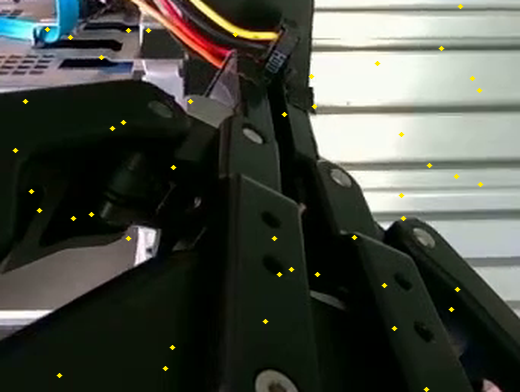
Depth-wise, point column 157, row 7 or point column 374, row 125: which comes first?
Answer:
Point column 157, row 7, I think.
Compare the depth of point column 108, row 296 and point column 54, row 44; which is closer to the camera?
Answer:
Should be point column 108, row 296.
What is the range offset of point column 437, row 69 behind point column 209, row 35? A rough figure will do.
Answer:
206 mm behind.
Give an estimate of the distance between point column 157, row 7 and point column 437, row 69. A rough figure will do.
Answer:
Somewhere around 251 mm.
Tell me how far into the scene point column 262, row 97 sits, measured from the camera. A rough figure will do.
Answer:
Close to 142 mm.
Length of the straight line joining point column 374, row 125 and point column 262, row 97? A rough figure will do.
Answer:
Close to 256 mm.
